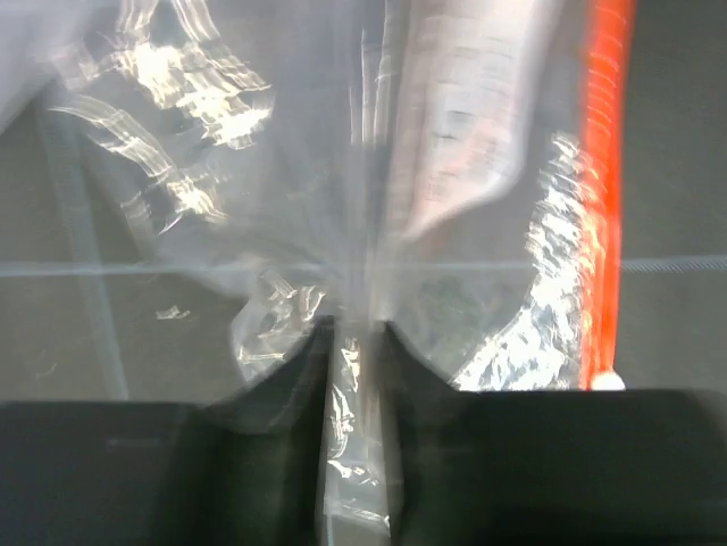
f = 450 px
Subtracting the depth of the spot at (690, 491) from that of the spot at (496, 66) gives 139 mm.
The distance from the camera to the spot at (461, 179) is 182 mm.
From the spot at (578, 79) to the spot at (75, 41) it is 198 mm.
The photo places the spot at (122, 286) at a depth of 210 mm.
